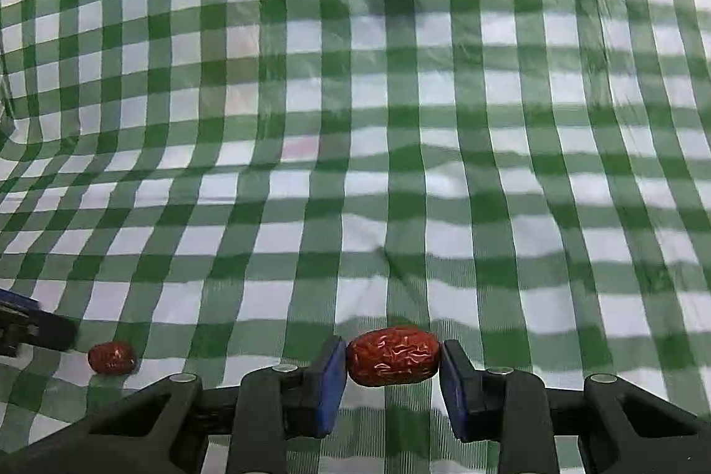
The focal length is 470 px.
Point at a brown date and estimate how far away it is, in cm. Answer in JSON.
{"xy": [396, 355], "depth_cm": 13.7}
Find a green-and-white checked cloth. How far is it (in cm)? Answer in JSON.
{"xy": [555, 96], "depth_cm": 39.7}
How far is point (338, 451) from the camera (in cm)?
20.4
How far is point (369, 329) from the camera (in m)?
0.261
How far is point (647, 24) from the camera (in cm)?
38.0
